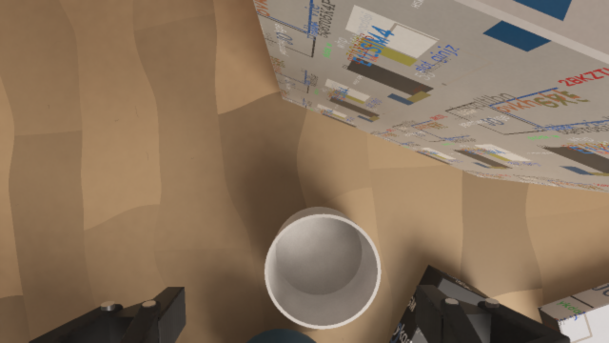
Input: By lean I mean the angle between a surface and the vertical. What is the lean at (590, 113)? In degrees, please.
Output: roughly 0 degrees
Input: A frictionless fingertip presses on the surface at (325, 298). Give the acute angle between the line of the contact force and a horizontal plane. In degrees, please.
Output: roughly 5 degrees
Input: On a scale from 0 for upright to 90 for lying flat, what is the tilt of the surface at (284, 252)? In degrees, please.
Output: roughly 90 degrees
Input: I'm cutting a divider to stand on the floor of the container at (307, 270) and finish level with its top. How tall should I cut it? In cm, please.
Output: roughly 4 centimetres
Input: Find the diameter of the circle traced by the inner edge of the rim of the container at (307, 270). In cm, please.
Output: roughly 6 centimetres
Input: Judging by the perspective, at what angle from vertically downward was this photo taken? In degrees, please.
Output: roughly 3 degrees
